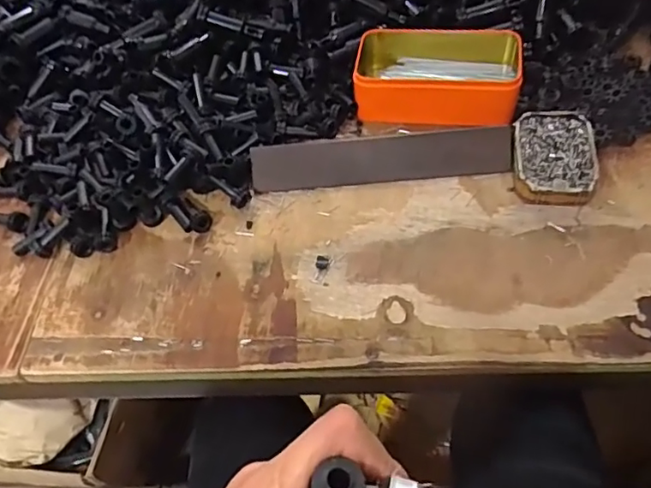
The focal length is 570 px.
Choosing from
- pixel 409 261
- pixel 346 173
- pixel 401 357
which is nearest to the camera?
pixel 401 357

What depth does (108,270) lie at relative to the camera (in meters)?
0.46

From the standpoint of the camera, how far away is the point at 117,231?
0.48 meters

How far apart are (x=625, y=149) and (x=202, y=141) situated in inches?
14.12

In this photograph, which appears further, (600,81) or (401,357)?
(600,81)

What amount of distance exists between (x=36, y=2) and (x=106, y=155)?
0.20m

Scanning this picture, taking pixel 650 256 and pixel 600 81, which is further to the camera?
pixel 600 81

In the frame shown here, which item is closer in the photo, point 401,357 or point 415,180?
point 401,357

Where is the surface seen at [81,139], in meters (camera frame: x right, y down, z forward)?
(-0.224, -0.095, 0.522)

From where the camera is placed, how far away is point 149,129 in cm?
49.5

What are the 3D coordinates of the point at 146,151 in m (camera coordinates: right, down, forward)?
(-0.150, -0.077, 0.479)

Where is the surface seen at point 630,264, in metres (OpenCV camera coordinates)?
(0.222, 0.015, 0.415)

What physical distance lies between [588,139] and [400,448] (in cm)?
76.0

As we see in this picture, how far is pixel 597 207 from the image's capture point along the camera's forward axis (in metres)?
0.45

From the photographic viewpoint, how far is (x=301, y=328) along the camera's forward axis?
0.41m

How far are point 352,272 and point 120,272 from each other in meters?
0.19

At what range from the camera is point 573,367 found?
380mm

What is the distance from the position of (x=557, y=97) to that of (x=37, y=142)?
0.47 meters

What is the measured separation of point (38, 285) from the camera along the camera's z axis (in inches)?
17.97

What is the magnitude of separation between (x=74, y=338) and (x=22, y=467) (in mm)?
604

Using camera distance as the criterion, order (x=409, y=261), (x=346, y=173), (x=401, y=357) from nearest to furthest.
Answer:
(x=401, y=357)
(x=409, y=261)
(x=346, y=173)

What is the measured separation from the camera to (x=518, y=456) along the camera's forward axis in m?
0.44

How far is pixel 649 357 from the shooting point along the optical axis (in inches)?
14.75
